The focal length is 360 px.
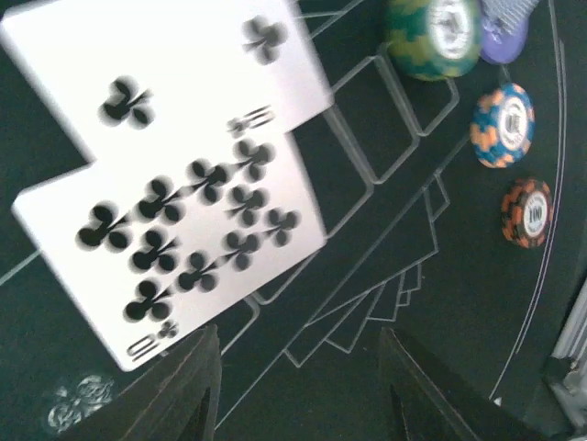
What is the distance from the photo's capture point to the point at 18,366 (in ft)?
0.33

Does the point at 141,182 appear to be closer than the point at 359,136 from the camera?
Yes

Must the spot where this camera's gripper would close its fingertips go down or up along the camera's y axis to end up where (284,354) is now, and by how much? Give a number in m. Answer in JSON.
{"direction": "down", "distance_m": 0.020}

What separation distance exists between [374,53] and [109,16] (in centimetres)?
10.1

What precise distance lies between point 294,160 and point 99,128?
6.6 centimetres

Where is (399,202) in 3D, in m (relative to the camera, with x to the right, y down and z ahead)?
(0.051, -0.009, 0.167)

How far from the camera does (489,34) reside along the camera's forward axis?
0.590ft

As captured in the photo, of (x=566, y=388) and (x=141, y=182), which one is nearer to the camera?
(x=141, y=182)

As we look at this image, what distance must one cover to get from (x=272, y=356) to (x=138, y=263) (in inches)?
2.51

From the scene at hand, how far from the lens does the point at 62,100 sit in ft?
0.32

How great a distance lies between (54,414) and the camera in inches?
4.13

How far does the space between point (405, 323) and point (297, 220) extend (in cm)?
8.5

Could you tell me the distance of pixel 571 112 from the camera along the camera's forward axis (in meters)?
0.24

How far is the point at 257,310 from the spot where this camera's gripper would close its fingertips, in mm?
42

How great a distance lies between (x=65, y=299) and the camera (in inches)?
4.06

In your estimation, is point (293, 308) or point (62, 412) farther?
point (293, 308)

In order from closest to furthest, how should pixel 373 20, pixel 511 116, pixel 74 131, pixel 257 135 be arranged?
1. pixel 74 131
2. pixel 257 135
3. pixel 373 20
4. pixel 511 116

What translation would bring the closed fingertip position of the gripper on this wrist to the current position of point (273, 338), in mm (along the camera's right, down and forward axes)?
(-9, 12, 45)

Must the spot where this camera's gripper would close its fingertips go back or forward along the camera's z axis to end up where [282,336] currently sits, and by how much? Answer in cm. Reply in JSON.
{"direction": "forward", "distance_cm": 4.7}

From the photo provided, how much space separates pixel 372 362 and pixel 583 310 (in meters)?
0.20

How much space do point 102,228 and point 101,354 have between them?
0.04 m

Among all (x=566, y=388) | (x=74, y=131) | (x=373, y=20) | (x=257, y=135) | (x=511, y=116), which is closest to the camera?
(x=74, y=131)

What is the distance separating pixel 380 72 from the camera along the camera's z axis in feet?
0.50

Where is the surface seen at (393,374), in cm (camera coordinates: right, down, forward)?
(2.4, 3.5, 8.1)

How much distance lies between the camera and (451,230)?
7.42 inches

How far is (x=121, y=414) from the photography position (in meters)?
0.05

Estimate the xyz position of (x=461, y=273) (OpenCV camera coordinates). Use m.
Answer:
(0.095, 0.028, 0.197)
